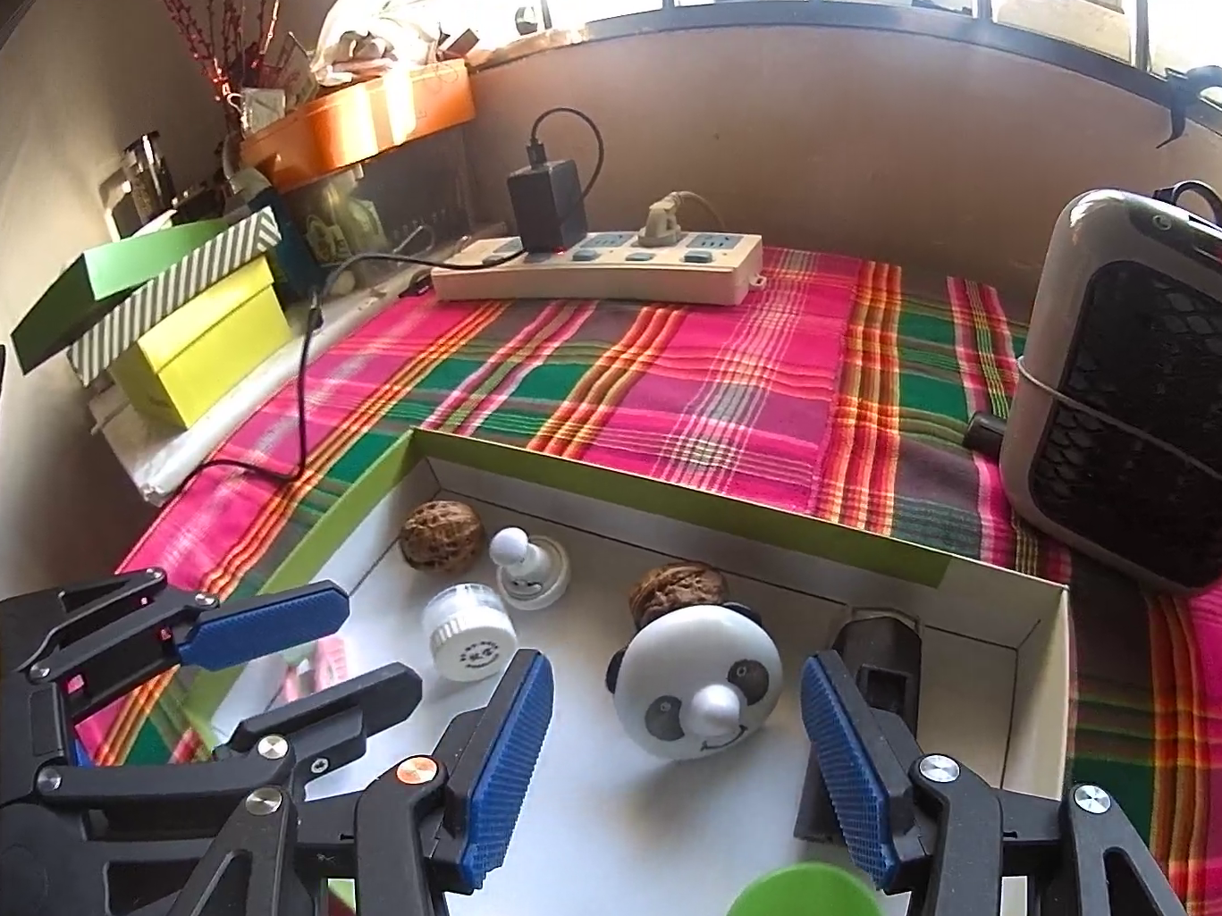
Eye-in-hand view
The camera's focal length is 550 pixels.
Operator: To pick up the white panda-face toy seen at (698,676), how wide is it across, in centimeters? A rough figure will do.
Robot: Somewhere near 4cm.
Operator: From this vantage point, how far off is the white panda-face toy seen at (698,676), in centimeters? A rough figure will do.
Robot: Somewhere near 13cm.
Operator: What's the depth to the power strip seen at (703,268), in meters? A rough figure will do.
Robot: The camera is 0.31m from the power strip seen at (703,268).
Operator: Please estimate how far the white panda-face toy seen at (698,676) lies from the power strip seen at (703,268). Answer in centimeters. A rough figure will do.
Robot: Somewhere around 26cm.
